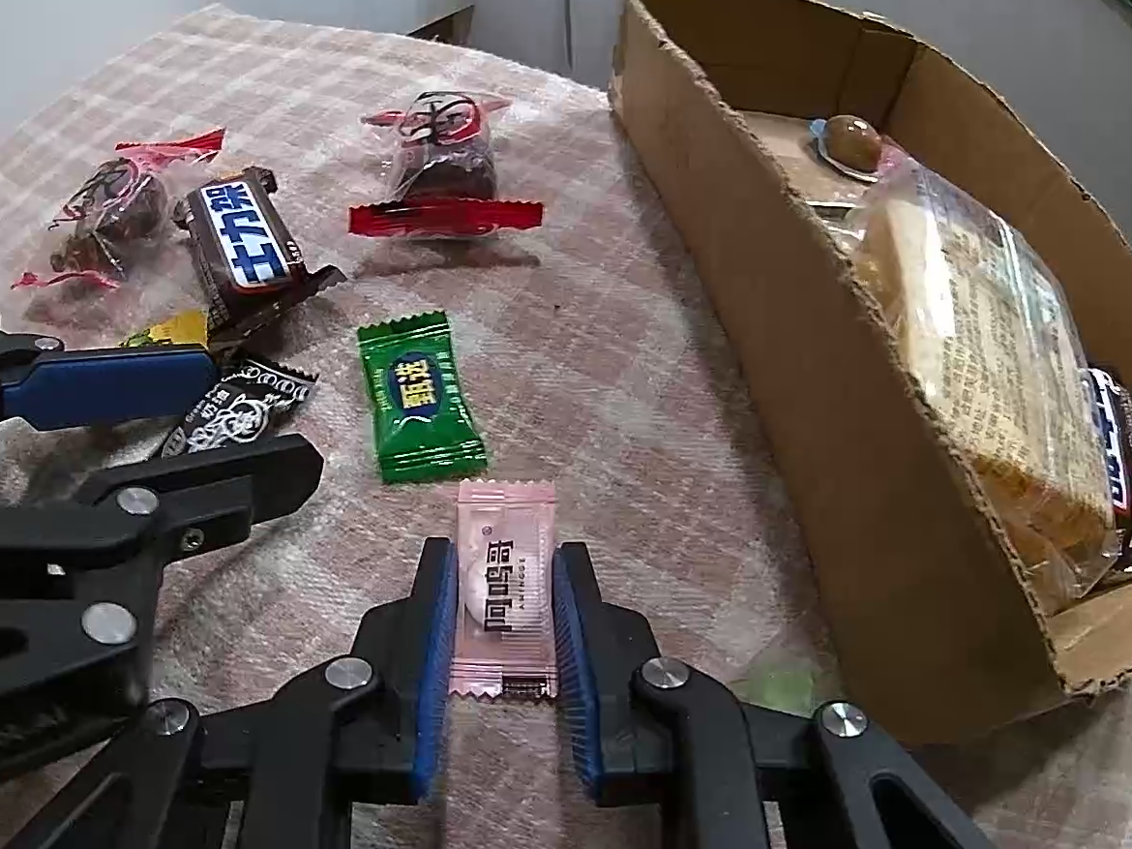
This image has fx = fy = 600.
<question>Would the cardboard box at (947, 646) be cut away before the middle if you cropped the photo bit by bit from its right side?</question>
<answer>yes</answer>
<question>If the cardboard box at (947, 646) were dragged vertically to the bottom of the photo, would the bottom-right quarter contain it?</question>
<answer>yes</answer>
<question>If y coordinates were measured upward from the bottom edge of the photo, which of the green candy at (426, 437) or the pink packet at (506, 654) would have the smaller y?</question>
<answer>the pink packet</answer>
